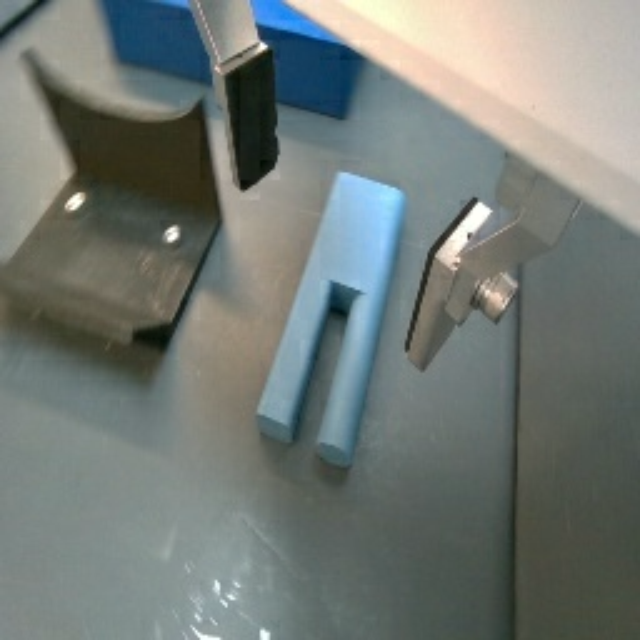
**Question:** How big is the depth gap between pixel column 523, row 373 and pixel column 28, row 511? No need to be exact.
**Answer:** By about 0.03 meters.

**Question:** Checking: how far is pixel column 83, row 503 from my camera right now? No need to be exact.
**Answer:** The camera is 0.20 meters from pixel column 83, row 503.

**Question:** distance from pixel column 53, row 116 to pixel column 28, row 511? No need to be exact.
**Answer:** Looks like 0.19 meters.

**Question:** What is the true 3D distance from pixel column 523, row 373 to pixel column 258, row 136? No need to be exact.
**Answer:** They're about 0.18 meters apart.

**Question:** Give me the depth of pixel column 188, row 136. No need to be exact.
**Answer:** It's 0.24 meters away.

